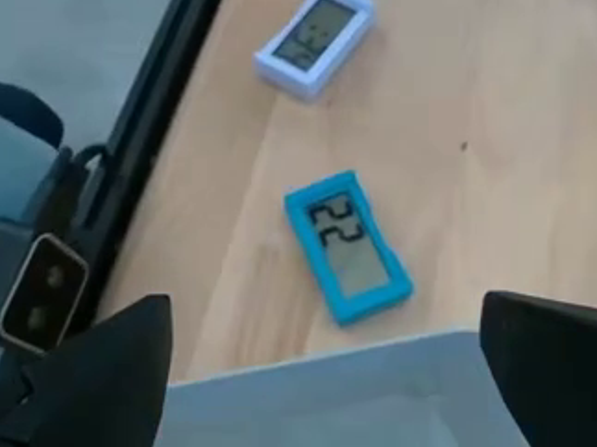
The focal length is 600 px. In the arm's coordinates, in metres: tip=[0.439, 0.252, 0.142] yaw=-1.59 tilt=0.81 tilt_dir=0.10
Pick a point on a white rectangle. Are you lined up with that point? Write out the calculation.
White rectangle: pixel (315, 36)
Spot straight below the gripper: (347, 421)
Offset right in the picture ~ -0.009 m
Offset up in the picture ~ 0.188 m
Picture right, in the arm's axes = (cos(yaw), sin(yaw)) = (cos(-1.59), sin(-1.59)) = (-0.019, -1.000)
Picture up, in the arm's axes = (-sin(yaw), cos(yaw)) = (1.000, -0.019)
Move = offset right * picture right + offset up * picture up = -0.009 * (-0.019, -1.000) + 0.188 * (1.000, -0.019) = (0.188, 0.005) m
Target = tip + move = (0.439, 0.252) + (0.188, 0.005) = (0.627, 0.257) m
Distance to move = sqrt(0.188**2 + 0.005**2) = 0.188 m
Lined up (within 0.02 m)? 0.188 >= 0.02, so no
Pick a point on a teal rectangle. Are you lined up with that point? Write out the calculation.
Teal rectangle: pixel (348, 250)
Spot straight below the gripper: (347, 421)
Offset right in the picture ~ 0.003 m
Offset up in the picture ~ 0.070 m
Picture right, in the arm's axes = (cos(yaw), sin(yaw)) = (cos(-1.59), sin(-1.59)) = (-0.019, -1.000)
Picture up, in the arm's axes = (-sin(yaw), cos(yaw)) = (1.000, -0.019)
Move = offset right * picture right + offset up * picture up = 0.003 * (-0.019, -1.000) + 0.070 * (1.000, -0.019) = (0.070, -0.004) m
Target = tip + move = (0.439, 0.252) + (0.070, -0.004) = (0.509, 0.248) m
Distance to move = sqrt(0.070**2 + (-0.004)**2) = 0.070 m
Lined up (within 0.02 m)? 0.070 >= 0.02, so no
